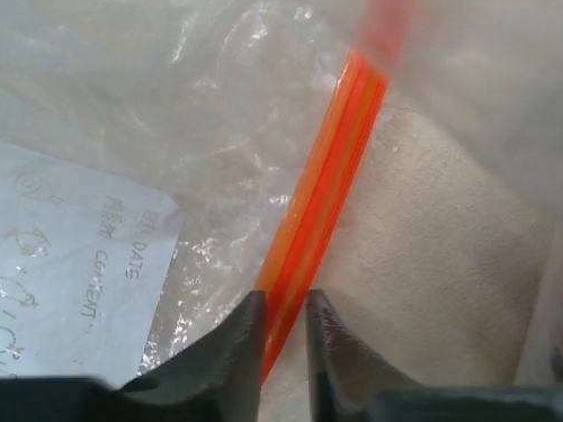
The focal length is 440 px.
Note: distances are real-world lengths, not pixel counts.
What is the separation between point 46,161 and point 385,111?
0.14 m

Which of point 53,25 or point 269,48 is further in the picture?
point 53,25

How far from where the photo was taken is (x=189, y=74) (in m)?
0.17

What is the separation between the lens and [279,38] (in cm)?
16.1

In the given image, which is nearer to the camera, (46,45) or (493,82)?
(493,82)

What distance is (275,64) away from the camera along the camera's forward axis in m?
0.16

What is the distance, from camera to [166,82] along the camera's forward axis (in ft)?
0.56

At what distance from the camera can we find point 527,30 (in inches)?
5.61

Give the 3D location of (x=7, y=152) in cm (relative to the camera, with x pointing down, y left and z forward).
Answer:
(-2.4, 11.4, 18.9)

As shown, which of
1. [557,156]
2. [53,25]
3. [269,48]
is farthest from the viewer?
[53,25]

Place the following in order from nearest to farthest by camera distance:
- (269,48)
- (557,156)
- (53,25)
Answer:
(557,156) → (269,48) → (53,25)

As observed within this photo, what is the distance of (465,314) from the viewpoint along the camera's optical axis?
0.15m

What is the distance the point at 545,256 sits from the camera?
0.472 ft

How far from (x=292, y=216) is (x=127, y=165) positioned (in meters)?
0.07

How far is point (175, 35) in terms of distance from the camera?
170mm

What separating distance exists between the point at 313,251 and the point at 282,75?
0.215ft

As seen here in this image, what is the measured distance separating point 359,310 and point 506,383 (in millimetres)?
57

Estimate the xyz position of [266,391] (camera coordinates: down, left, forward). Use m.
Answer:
(0.069, 0.006, 0.166)

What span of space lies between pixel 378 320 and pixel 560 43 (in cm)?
11.3

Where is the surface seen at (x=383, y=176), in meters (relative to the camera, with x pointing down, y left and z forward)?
(-0.012, -0.037, 0.156)

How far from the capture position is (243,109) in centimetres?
16.5

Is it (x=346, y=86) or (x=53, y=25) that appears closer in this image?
(x=346, y=86)

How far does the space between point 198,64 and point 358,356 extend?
12.5 centimetres
